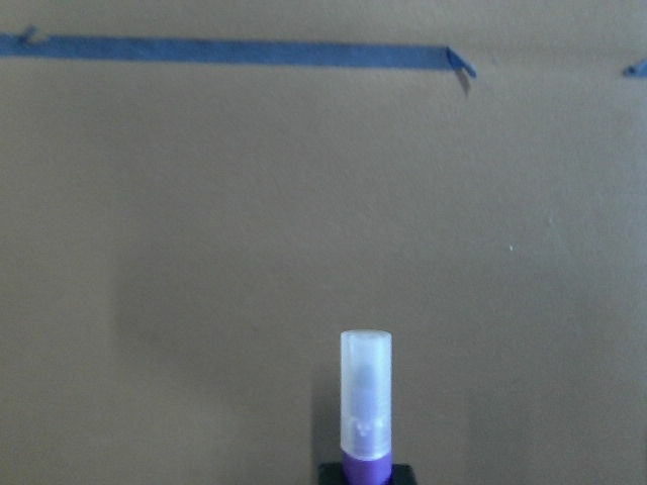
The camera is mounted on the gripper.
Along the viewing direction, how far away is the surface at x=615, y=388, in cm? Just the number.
18.7
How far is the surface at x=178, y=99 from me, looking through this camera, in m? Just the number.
0.197
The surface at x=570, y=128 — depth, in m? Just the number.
0.192
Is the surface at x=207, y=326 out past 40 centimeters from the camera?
No
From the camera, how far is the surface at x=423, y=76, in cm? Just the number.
19.5
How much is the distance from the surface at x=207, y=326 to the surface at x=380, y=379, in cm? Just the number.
8.5
